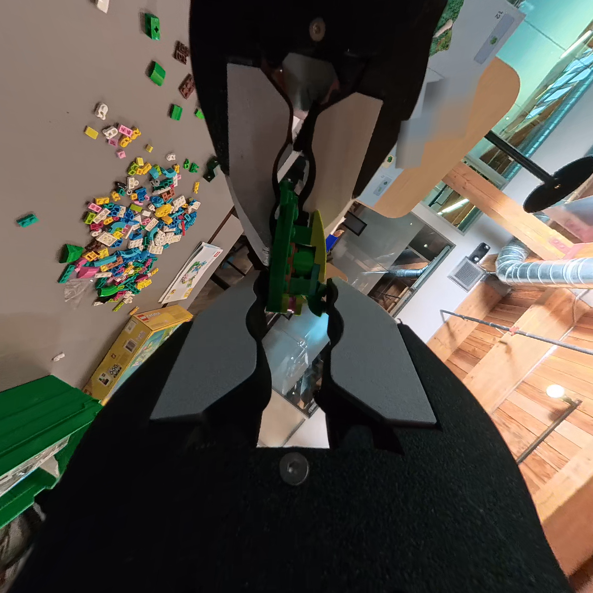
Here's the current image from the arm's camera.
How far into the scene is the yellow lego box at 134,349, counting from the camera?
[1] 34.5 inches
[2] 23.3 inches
2
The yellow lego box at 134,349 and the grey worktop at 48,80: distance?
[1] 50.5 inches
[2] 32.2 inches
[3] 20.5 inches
3
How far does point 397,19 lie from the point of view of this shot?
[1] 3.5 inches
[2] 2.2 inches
1
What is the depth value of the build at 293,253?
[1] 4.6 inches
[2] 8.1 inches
1
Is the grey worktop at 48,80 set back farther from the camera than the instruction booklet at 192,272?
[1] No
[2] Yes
1
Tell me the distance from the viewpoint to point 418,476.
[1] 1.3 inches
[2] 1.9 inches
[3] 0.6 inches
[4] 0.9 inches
2
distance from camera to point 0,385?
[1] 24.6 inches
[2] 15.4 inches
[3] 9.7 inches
2
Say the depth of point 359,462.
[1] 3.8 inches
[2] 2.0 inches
2
